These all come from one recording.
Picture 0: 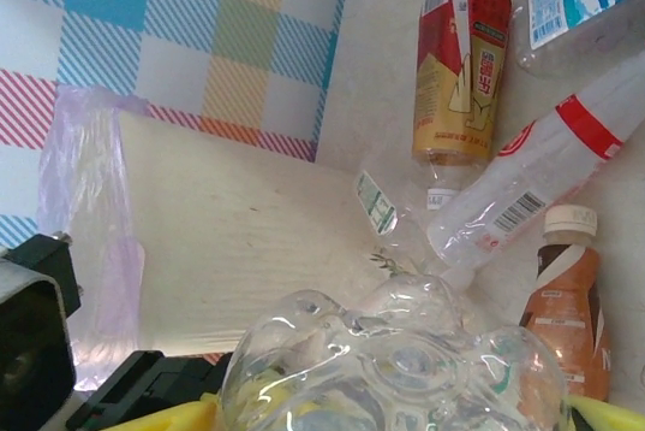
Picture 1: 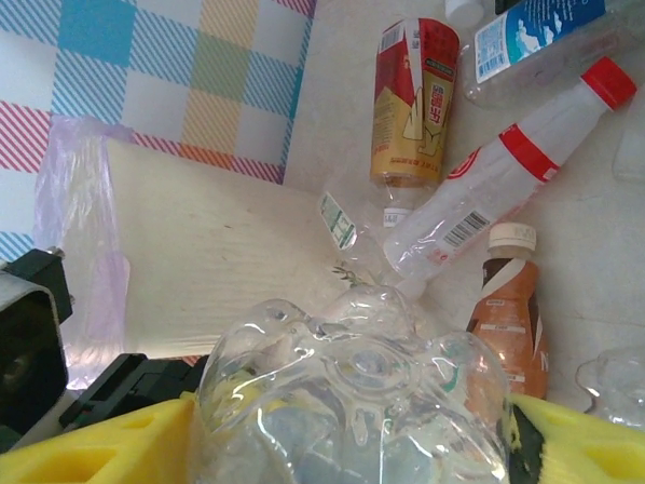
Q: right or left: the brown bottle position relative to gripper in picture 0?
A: right
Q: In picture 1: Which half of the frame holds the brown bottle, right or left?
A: right
